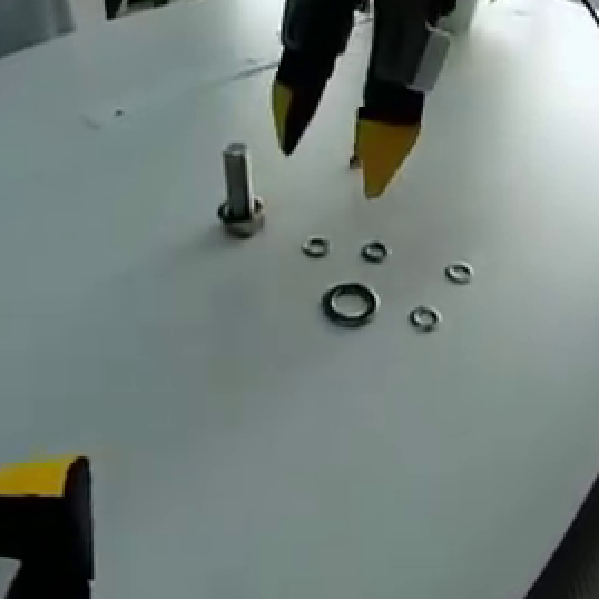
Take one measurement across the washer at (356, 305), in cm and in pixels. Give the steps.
Physical span ~ 3.5 cm
Edges: (321, 305), (377, 305)
Apparent span = 377 - 321 = 56 px
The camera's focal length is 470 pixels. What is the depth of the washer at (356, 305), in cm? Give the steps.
Distance = focal length * physical span / apparent span = 470 * 3.5 / 56 = 29.4 cm
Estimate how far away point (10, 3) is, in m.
0.763
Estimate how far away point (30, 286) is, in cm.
29.1
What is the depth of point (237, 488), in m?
0.203
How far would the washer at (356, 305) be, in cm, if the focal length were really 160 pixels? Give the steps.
Distance = focal length * physical span / apparent span = 160 * 3.5 / 56 = 10.0 cm
